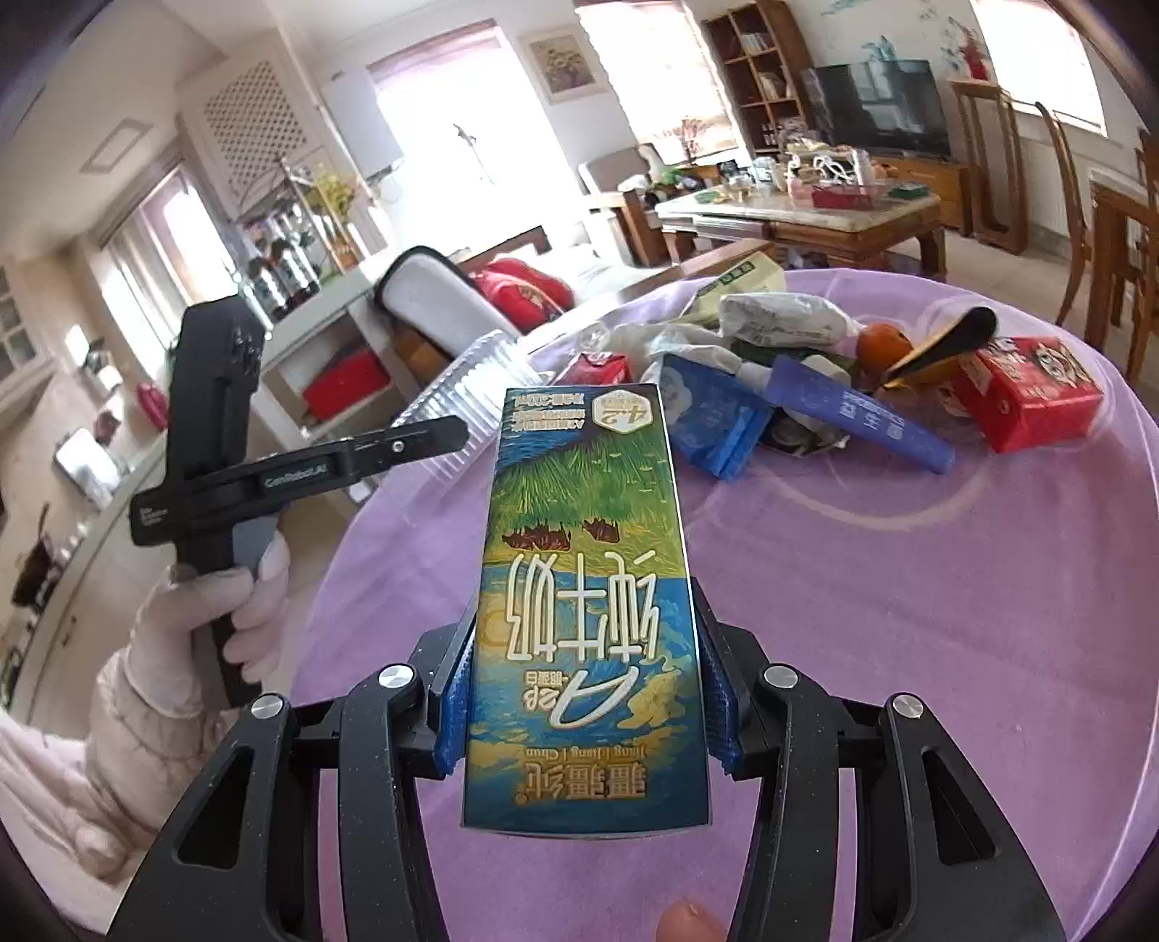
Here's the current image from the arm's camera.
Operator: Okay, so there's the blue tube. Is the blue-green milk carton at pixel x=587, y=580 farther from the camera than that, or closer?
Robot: closer
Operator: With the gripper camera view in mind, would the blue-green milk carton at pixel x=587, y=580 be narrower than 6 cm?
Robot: yes
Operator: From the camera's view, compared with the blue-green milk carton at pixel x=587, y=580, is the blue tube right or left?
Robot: right
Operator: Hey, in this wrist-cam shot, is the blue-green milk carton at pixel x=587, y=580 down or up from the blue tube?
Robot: down
